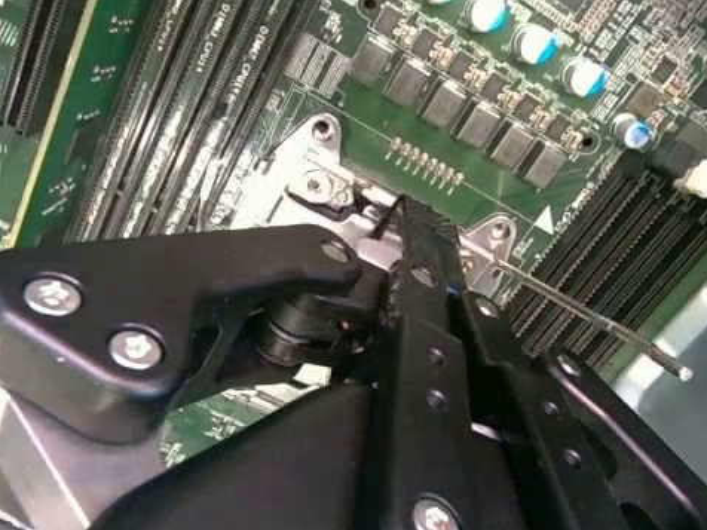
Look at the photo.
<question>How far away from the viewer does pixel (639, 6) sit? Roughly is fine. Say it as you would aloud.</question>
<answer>Fourteen centimetres.</answer>
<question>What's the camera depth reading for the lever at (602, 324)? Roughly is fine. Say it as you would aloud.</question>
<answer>Eighteen centimetres.</answer>
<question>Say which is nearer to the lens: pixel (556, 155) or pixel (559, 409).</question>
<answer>Pixel (559, 409).</answer>
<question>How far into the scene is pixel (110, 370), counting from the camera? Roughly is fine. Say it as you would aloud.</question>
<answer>Seven centimetres.</answer>
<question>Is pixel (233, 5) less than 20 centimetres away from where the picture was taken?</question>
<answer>Yes.</answer>
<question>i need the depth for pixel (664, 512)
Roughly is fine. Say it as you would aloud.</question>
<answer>Ten centimetres.</answer>
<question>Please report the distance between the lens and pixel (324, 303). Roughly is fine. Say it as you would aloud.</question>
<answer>Eleven centimetres.</answer>
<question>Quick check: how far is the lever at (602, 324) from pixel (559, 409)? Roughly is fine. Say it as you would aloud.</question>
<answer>Nine centimetres.</answer>
